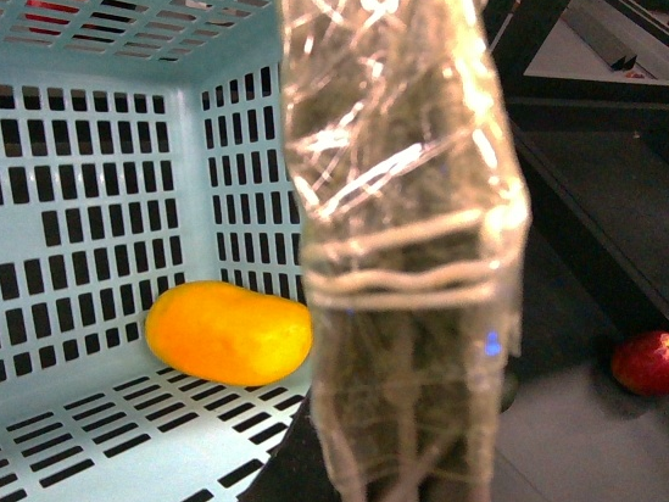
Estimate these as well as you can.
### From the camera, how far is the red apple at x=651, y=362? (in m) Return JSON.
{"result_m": 0.658}

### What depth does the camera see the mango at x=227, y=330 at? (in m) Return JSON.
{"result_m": 0.282}

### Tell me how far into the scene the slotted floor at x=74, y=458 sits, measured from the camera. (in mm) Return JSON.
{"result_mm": 240}

